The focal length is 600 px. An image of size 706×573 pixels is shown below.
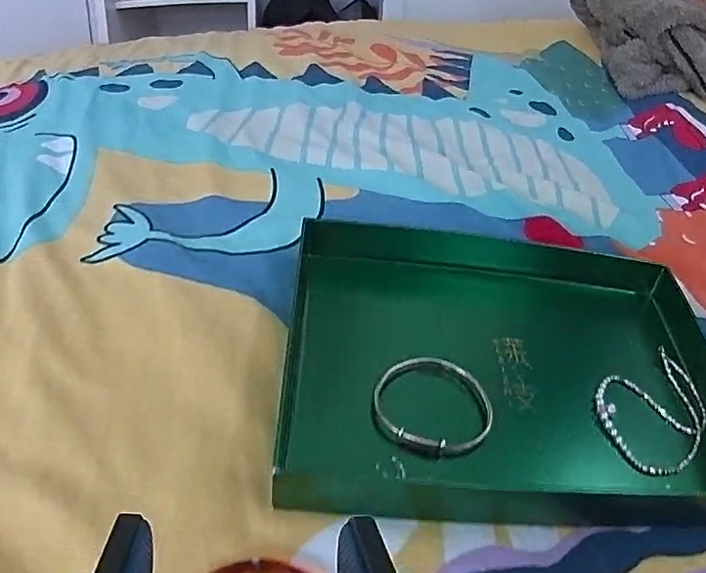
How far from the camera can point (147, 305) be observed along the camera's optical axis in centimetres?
38.5

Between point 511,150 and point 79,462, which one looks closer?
point 79,462

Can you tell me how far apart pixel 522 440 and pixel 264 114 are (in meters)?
0.470

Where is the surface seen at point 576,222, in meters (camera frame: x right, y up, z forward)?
(0.200, 0.061, 0.513)

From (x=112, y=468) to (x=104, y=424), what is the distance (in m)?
0.031

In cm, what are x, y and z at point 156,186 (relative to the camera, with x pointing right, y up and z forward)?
(-17.2, 9.3, 51.6)

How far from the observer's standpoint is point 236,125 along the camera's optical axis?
2.065 feet

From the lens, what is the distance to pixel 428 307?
41.7 centimetres

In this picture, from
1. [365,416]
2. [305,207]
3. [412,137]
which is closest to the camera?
[365,416]

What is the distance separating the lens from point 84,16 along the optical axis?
5.878ft

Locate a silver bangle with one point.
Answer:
(430, 408)

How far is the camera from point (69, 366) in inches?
13.23

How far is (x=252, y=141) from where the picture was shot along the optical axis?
1.966 feet

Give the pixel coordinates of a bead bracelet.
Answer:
(652, 424)

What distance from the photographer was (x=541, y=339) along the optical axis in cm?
40.6

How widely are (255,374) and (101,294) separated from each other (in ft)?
0.437

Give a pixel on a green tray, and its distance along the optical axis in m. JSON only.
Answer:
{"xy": [516, 491], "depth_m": 0.272}

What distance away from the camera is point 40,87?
74.1 centimetres

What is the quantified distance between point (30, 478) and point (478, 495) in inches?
9.08
